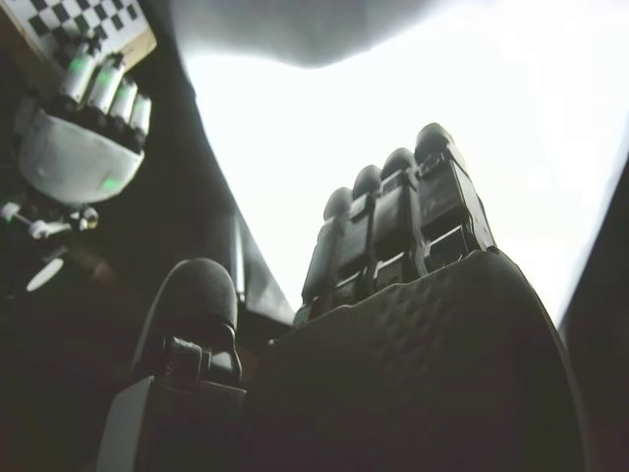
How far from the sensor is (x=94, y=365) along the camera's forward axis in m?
0.832

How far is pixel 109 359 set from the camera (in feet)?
2.796

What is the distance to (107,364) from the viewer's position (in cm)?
85.0
